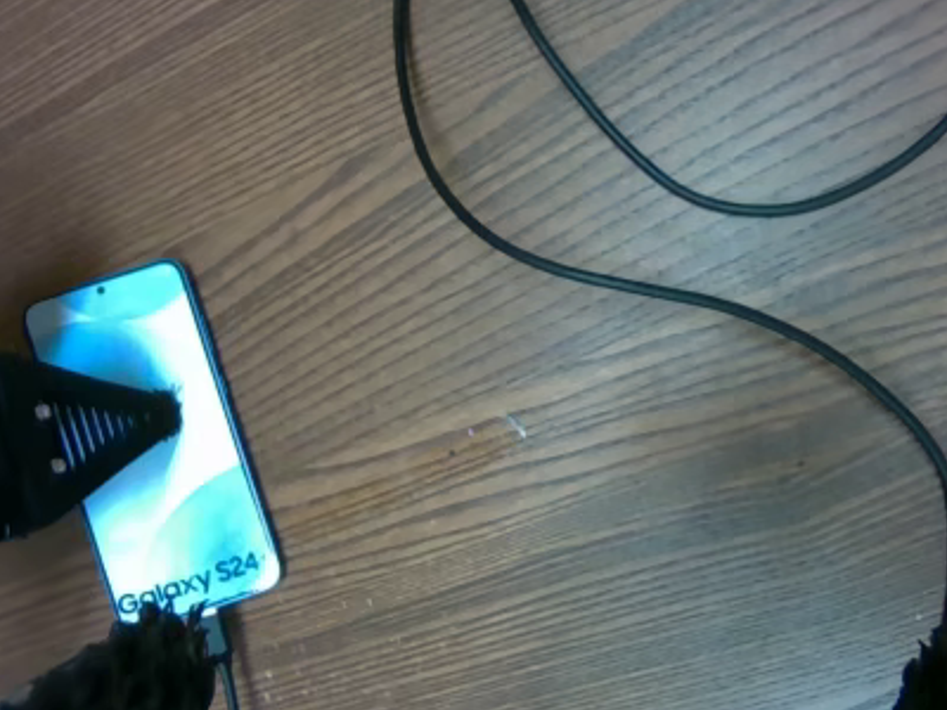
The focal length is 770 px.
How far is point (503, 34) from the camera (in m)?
0.321
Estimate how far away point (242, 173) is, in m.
0.350
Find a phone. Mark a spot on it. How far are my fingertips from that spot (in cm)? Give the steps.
Where the fingertips would meet: pixel (573, 660), depth ~ 9.5 cm
Phone: pixel (181, 524), depth ~ 35.6 cm
Ahead = object depth - fingertip depth = 35.6 - 9.5 = 26.1 cm
Right of the fingertips ~ -18.3 cm
Down from the fingertips ~ 3.3 cm
Straight-line distance = sqrt(ahead**2 + right**2 + down**2) = sqrt(26.1**2 + (-18.3)**2 + 3.3**2) = 32.0 cm
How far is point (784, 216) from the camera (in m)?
0.301
